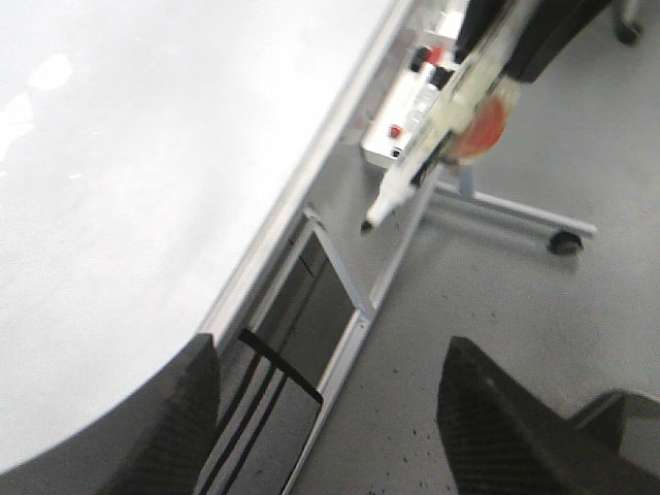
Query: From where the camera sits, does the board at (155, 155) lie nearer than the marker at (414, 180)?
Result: no
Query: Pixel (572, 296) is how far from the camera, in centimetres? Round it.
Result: 112 centimetres
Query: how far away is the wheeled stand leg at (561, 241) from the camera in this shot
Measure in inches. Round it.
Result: 46 inches
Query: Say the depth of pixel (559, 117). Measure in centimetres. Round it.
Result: 136 centimetres
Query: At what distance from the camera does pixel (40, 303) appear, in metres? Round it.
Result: 0.30 metres
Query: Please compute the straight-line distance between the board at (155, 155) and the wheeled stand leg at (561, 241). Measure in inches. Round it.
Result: 41 inches
